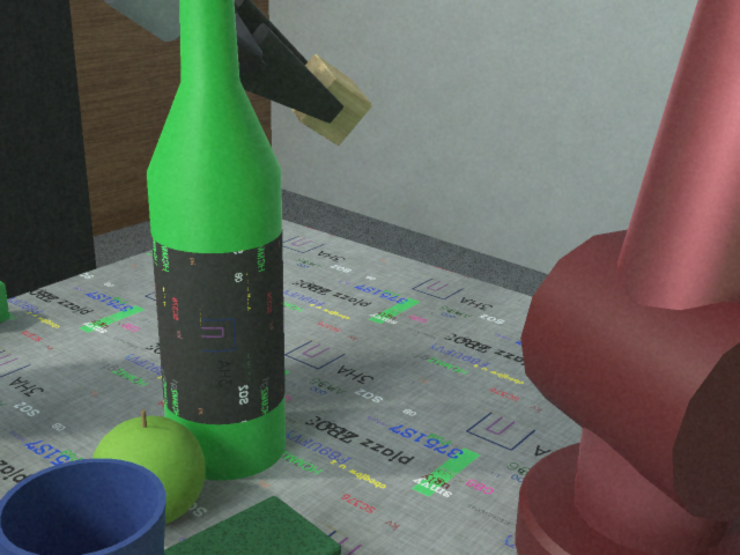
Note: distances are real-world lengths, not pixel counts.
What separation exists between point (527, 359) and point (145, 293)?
43.6cm

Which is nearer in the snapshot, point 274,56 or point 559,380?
point 559,380

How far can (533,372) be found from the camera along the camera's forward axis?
0.494 metres

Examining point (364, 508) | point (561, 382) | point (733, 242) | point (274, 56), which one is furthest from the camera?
point (274, 56)

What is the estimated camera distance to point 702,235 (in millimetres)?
410

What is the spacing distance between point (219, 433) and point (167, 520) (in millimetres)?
64

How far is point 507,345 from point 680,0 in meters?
2.230

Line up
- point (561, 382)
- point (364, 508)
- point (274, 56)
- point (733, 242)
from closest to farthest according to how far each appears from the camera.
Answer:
point (733, 242) < point (561, 382) < point (364, 508) < point (274, 56)

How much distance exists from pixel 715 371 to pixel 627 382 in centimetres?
4.3

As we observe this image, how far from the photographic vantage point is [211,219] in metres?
0.504

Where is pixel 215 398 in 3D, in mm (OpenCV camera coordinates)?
(-91, 71, 548)

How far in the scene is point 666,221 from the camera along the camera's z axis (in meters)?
0.421

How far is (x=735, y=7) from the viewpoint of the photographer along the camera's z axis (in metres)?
0.392

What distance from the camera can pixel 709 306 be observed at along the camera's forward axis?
0.415 m

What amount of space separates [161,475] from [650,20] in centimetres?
257.1

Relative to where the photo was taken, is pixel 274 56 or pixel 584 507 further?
pixel 274 56

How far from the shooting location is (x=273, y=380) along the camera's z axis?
1.856 ft

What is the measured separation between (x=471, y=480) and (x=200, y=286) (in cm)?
20.6

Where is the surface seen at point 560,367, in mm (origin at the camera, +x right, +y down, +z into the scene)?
(95, 45, 464)

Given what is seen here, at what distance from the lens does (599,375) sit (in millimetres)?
439

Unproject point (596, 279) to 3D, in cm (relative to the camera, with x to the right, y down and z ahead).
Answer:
(11.2, 0.1, 46.0)

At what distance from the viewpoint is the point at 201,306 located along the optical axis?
525 mm
